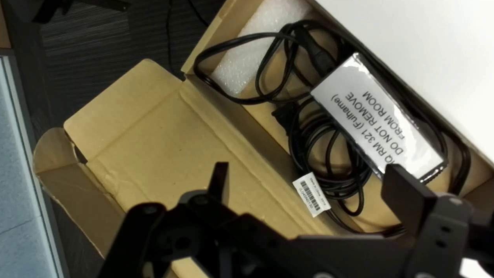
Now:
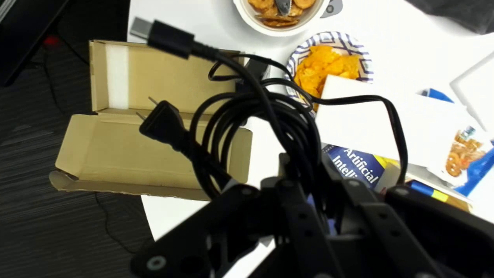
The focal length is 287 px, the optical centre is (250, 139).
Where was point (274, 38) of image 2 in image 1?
out of view
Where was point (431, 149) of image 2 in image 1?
out of view
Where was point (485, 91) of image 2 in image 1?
out of view
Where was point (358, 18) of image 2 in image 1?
out of view
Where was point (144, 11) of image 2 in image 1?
out of view
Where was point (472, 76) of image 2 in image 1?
out of view
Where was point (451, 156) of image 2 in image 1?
out of view
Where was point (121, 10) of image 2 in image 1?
out of view
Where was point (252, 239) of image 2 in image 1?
on the gripper
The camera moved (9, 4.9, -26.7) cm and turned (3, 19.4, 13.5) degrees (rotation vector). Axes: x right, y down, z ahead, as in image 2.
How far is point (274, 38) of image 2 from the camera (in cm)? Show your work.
Same point in image 1: out of view, so can't triangulate
Depth ~ 50.9 cm
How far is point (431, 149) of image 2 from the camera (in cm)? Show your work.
Same point in image 1: out of view, so can't triangulate
Depth ~ 49.9 cm
